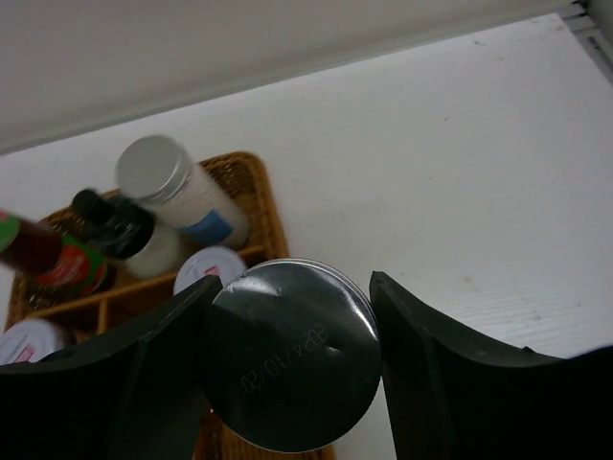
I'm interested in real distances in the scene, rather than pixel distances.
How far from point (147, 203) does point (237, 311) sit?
8.44 inches

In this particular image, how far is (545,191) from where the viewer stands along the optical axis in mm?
386

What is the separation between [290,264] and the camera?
115 millimetres

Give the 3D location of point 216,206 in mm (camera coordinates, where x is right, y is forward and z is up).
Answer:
(-86, 356, 25)

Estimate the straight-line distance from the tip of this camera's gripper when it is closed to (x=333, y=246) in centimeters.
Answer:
25.7

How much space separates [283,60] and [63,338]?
1.472ft

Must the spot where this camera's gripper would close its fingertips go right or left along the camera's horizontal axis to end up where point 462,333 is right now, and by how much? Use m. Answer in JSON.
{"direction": "right", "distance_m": 0.040}

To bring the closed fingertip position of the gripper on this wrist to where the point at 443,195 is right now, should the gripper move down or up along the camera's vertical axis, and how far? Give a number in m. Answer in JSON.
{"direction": "up", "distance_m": 0.059}

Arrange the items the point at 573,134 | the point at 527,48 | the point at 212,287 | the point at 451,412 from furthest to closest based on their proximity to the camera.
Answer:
the point at 527,48, the point at 573,134, the point at 212,287, the point at 451,412

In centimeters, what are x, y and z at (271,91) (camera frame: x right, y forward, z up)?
(-5.2, 53.5, 20.2)

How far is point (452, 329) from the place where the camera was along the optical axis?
87 mm

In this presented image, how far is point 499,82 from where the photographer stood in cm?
46.3

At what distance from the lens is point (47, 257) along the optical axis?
13.97 inches

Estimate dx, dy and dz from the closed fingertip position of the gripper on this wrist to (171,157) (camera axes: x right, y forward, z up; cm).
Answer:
(-10.3, 14.7, 7.9)

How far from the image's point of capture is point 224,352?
10.9cm

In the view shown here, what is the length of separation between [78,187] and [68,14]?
0.709 ft

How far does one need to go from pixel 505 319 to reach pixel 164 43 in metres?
0.524

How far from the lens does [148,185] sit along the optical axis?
0.287m

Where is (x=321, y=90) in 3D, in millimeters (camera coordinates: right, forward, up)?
(18, 517, 196)

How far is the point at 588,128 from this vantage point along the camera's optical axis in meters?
0.409

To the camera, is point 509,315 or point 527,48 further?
point 527,48

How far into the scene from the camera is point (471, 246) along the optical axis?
37.4cm

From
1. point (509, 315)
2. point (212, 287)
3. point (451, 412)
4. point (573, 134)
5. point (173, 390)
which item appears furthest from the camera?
point (573, 134)

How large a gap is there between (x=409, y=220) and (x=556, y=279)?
145mm

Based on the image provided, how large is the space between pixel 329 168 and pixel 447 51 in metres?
0.240

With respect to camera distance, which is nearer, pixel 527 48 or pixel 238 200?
pixel 238 200

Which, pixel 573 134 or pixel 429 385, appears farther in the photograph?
pixel 573 134
